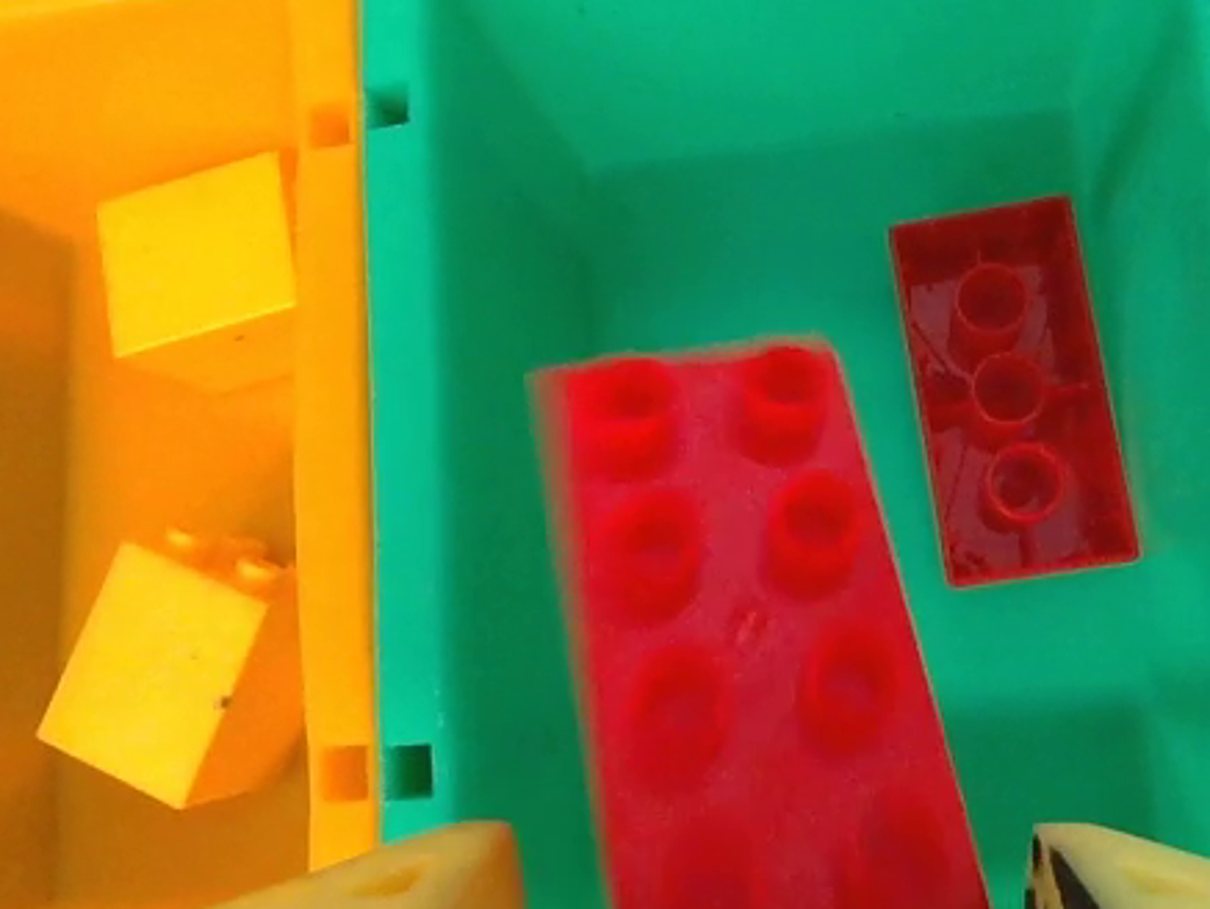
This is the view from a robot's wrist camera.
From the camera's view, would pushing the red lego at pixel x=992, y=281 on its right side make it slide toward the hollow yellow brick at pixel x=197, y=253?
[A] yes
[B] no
[A]
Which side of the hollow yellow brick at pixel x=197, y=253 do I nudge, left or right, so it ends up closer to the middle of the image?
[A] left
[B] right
[A]
